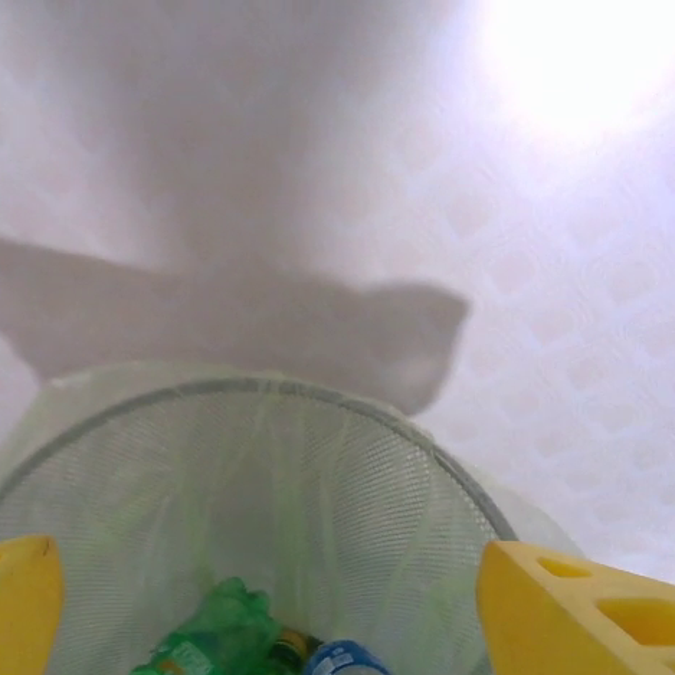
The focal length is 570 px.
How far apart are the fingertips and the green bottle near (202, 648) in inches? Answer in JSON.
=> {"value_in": 13.4}
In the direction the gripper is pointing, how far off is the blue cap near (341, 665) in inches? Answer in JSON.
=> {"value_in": 7.3}
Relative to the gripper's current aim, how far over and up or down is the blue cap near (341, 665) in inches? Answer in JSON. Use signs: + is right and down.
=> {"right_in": 1.9, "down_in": 11.0}
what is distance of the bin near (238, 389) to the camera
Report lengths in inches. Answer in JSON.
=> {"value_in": 13.4}
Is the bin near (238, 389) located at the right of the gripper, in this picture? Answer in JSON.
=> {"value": false}
